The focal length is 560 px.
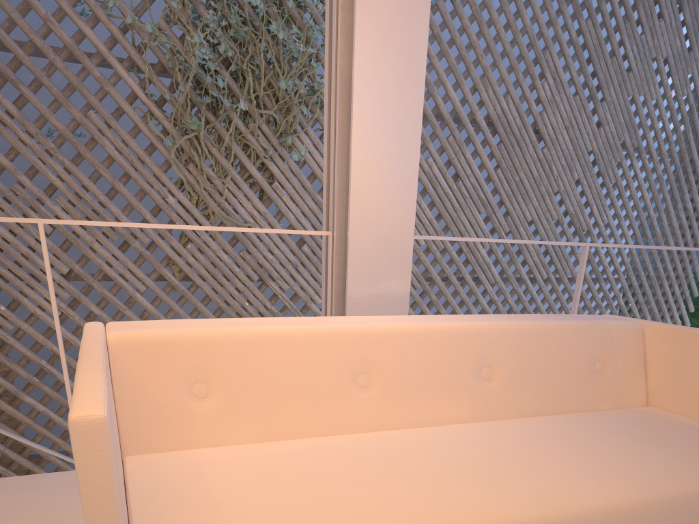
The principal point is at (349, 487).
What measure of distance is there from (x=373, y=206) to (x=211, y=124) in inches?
63.3

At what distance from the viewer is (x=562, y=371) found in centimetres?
98

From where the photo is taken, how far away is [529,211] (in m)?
3.23

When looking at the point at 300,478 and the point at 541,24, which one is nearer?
the point at 300,478

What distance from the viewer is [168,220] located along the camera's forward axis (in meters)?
3.62

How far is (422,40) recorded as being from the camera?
1.06m

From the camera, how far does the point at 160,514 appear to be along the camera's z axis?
56cm

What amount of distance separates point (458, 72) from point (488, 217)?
2.28 feet

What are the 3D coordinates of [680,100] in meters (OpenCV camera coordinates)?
(2.04, -2.39, 3.47)

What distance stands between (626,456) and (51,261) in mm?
2305

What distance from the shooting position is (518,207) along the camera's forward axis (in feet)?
10.4

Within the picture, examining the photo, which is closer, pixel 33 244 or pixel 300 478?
pixel 300 478

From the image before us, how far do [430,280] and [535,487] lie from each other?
2.83 m

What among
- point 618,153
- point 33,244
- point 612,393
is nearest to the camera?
point 612,393

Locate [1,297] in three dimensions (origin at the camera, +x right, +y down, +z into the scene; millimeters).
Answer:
(-2133, -1165, 3444)

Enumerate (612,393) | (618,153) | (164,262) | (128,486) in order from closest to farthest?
(128,486), (612,393), (164,262), (618,153)

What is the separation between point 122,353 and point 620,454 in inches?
26.4

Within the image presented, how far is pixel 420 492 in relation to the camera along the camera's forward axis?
2.04 ft

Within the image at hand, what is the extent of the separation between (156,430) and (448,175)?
276cm

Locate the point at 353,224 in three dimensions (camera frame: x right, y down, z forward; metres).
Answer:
(0.01, -0.53, 1.14)

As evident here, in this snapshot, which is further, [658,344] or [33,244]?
[33,244]

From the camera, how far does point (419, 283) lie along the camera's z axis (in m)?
3.08

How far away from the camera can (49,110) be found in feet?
6.75
